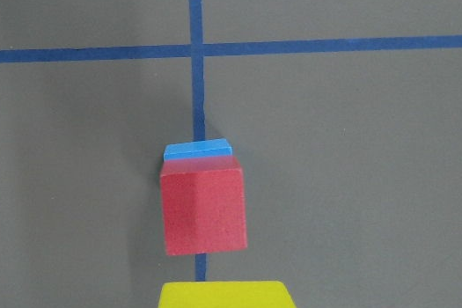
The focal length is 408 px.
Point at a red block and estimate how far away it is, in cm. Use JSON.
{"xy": [202, 208], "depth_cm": 24.9}
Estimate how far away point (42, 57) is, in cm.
32.4
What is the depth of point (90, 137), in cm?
33.2
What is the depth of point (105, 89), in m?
0.327
